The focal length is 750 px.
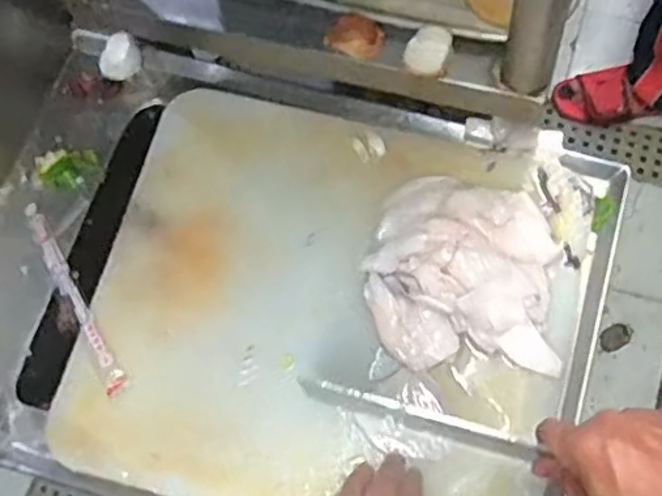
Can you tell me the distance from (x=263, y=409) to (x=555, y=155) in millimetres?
333

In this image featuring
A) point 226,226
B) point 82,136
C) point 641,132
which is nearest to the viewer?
point 226,226

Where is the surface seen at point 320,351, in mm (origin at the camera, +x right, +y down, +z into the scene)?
(-8, 86, 622)

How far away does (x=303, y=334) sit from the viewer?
0.628 m

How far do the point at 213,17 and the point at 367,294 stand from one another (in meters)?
0.265

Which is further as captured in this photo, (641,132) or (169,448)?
(641,132)

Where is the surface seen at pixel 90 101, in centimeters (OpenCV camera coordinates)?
(-22.9, -14.1, 73.2)

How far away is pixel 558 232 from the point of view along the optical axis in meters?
0.620

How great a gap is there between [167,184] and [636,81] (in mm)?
1060

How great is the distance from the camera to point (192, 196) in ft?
2.156

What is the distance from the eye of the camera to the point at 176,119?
678mm

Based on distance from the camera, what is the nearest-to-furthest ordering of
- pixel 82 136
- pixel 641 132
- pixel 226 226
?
1. pixel 226 226
2. pixel 82 136
3. pixel 641 132

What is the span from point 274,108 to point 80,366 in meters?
0.276

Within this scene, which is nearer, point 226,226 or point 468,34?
point 468,34

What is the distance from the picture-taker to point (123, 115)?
0.721 m

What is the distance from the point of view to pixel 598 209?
0.647 metres

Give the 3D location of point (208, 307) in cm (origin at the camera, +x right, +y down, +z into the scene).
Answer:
(-10.3, 5.0, 63.7)

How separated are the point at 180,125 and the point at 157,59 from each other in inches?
3.86

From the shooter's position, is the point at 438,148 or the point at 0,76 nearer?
the point at 438,148

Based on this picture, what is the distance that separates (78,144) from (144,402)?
25.8cm

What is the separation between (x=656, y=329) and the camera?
132.1 centimetres

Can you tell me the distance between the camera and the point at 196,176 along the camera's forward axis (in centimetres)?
66.2

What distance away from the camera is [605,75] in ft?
4.617
